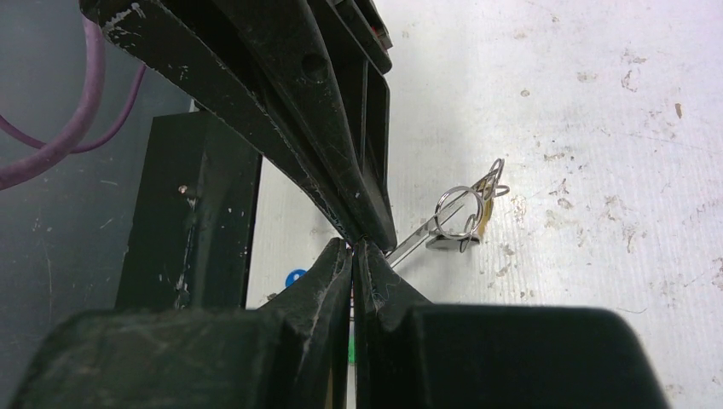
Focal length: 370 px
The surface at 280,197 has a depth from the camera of 34.0 cm.
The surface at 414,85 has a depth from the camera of 33.9 cm.
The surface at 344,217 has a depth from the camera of 14.6 cm.
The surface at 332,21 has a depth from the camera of 13.1 cm.
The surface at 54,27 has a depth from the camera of 49.5 cm.
